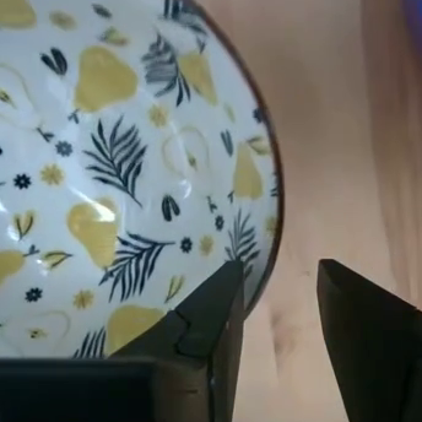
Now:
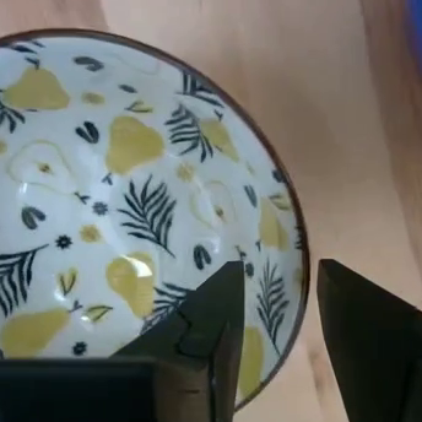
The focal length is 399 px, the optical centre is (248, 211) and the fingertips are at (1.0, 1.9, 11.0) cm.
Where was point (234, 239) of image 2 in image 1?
[205, 191]
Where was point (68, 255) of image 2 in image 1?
[26, 196]
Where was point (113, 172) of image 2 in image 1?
[81, 109]
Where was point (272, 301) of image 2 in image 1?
[242, 252]
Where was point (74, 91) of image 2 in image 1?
[41, 8]
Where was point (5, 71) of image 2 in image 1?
out of view
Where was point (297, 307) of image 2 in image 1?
[267, 257]
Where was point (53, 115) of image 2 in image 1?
[16, 36]
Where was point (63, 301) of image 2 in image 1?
[17, 243]
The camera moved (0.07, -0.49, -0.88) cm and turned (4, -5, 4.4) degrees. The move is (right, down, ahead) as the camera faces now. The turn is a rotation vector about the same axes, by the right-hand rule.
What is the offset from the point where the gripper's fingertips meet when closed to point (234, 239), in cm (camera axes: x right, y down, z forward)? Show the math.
Match in image 1: (205, 191)
Lens distortion: small, but the shift is too small to rely on once the turn is undone
Estimated depth ≈ 14.0 cm
Right of the camera = (x - centre x) * depth / focal length = (234 - 248) * 14.0 / 399 = -0.5 cm
Down from the camera = (y - centre y) * depth / focal length = (239 - 211) * 14.0 / 399 = 1.0 cm
From the fingertips = (right, down, depth) - fingertips = (-0.5, 1.0, 14.0) - (1.0, 1.9, 11.0) = (-1.5, -0.9, 3.0) cm
Between the fingers? no
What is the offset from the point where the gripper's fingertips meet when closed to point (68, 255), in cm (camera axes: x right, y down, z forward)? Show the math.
Match in image 1: (26, 196)
Lens distortion: too large to triangulate
Estimated depth ≈ 15.1 cm
Right of the camera = (x - centre x) * depth / focal length = (68 - 248) * 15.1 / 399 = -6.8 cm
Down from the camera = (y - centre y) * depth / focal length = (255 - 211) * 15.1 / 399 = 1.7 cm
From the fingertips = (right, down, depth) - fingertips = (-6.8, 1.7, 15.1) - (1.0, 1.9, 11.0) = (-7.8, -0.2, 4.1) cm
Between the fingers? no
